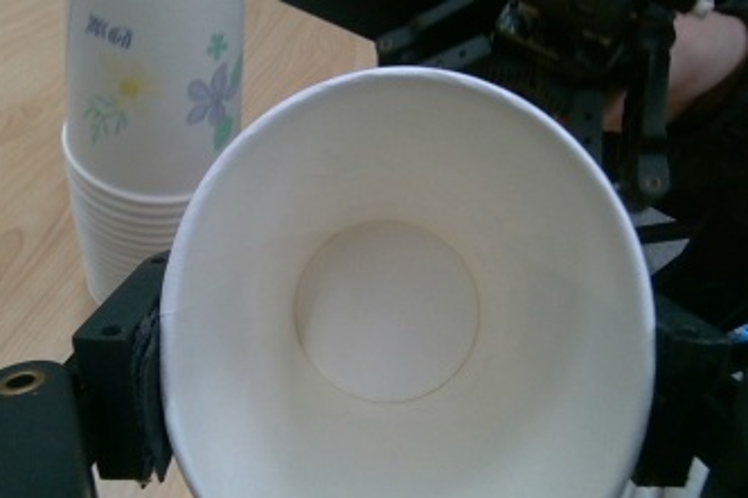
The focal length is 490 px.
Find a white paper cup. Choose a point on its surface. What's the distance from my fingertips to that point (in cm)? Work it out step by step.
Where the fingertips would meet: at (364, 298), depth ≈ 11.2 cm
White paper cup: at (156, 50), depth ≈ 14.9 cm
Ahead = object depth − fingertip depth = 14.9 − 11.2 = 3.7 cm
Right of the fingertips ≈ -6.0 cm
Down from the fingertips ≈ -7.4 cm
Straight-line distance = √(ahead² + right² + down²) = √(3.7² + (-6.0)² + (-7.4)²) = 10.2 cm
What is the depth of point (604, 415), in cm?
7.0
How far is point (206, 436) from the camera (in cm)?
7.3
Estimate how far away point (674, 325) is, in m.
0.068
